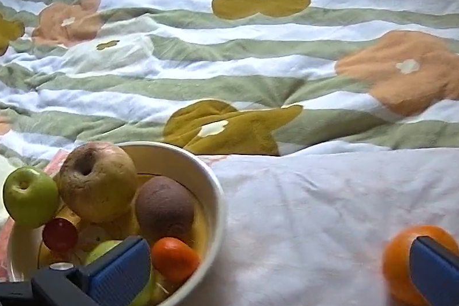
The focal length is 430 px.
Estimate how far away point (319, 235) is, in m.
0.352
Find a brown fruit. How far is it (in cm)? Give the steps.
Position in the image: (163, 202)
Edge pixels: (134, 208), (194, 208)
Size in the image = 194 - 134 = 60 px
True size ~ 5.0 cm
Distance = focal length * true size / size in the image = 430 * 5.0 / 60 = 35.8 cm
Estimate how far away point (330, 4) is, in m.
1.050
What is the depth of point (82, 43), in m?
1.063
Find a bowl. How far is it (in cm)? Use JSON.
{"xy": [154, 158], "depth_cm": 40.4}
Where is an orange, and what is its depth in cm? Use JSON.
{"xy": [398, 257], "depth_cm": 28.8}
